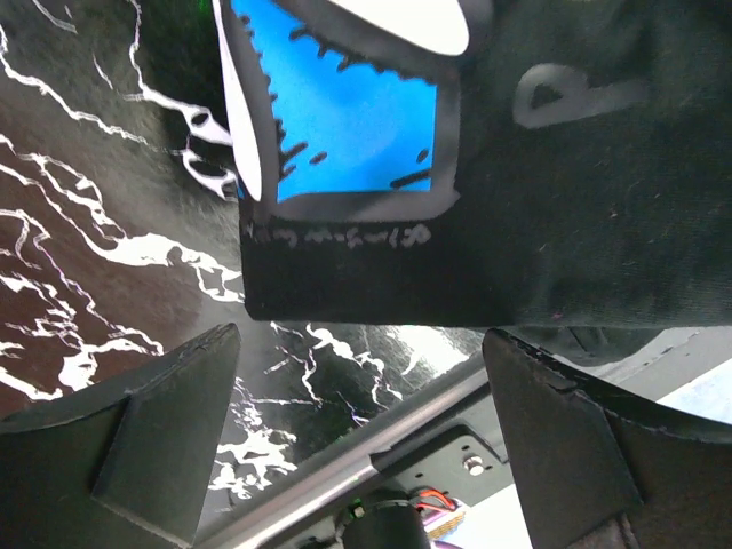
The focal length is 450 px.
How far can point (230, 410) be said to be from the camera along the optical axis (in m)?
0.259

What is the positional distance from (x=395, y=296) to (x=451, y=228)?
26mm

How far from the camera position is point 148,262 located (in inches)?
7.73

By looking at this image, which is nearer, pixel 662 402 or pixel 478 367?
pixel 478 367

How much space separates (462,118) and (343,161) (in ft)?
0.113

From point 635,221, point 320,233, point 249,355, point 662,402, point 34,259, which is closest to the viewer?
point 635,221

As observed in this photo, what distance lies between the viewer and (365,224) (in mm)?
130

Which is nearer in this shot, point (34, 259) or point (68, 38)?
point (68, 38)

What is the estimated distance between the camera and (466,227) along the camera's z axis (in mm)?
124

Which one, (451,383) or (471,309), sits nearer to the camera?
(471,309)

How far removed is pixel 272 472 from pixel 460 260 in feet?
0.788

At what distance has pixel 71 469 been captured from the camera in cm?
6.5

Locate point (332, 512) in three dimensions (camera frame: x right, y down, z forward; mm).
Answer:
(-27, 176, 333)

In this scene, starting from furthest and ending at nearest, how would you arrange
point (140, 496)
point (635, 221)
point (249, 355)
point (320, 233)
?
1. point (249, 355)
2. point (320, 233)
3. point (635, 221)
4. point (140, 496)

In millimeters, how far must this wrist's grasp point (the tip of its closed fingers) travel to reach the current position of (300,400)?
135

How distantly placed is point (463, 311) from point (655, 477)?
0.070 meters

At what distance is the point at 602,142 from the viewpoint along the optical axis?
110mm

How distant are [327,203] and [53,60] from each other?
109mm

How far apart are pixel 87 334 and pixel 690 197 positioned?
23.9cm

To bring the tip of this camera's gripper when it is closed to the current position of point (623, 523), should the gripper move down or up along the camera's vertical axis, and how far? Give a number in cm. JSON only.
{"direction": "down", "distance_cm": 2.0}

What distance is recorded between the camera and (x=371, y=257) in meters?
0.133

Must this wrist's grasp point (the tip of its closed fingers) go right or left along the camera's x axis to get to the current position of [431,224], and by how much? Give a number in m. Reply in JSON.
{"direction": "right", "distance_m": 0.020}

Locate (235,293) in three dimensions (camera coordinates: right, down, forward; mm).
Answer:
(-64, 7, 215)

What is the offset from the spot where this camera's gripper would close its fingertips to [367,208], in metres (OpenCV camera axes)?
(0.002, -0.040, -0.020)

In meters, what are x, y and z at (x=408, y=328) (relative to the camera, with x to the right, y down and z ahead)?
(0.023, 0.028, 0.252)

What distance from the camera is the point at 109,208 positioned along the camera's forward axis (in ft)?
0.589

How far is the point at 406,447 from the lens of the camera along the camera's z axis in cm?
31.9
